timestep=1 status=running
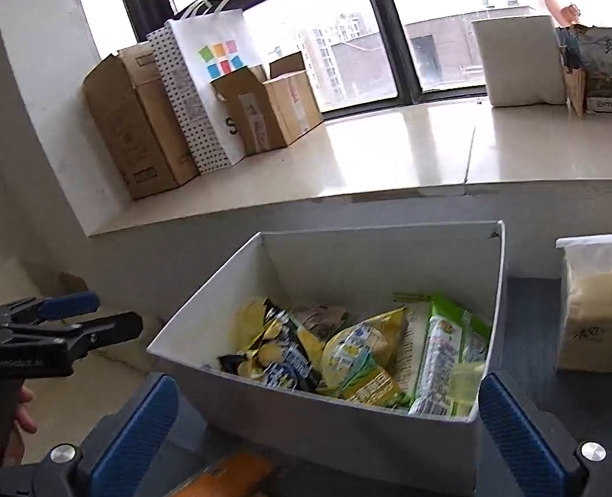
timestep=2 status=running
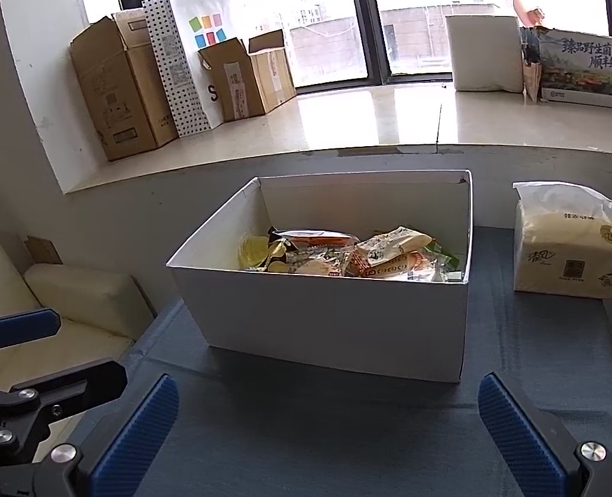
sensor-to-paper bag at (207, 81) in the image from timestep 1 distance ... 79.0 cm.
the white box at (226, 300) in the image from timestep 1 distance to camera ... 40.1 cm.
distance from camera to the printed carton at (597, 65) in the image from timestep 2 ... 48.2 cm.
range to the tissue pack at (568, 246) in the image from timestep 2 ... 30.7 cm.
